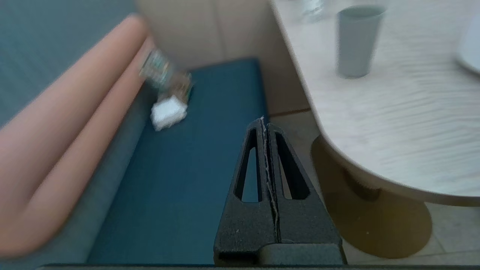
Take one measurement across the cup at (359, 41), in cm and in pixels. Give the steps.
Physical span ≈ 6.4 cm
Edges: (337, 41), (375, 42)
Apparent span = √((375 − 337)² + (42 − 41)²) = 38 px
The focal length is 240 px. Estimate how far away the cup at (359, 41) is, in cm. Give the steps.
Depth = focal length × physical span ÷ apparent span = 240 × 6.4 ÷ 38 = 40.4 cm
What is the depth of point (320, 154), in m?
1.343
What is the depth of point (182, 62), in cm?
145.5
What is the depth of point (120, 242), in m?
0.639
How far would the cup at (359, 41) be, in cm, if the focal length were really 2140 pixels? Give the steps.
Depth = focal length × physical span ÷ apparent span = 2140 × 6.4 ÷ 38 = 360.4 cm
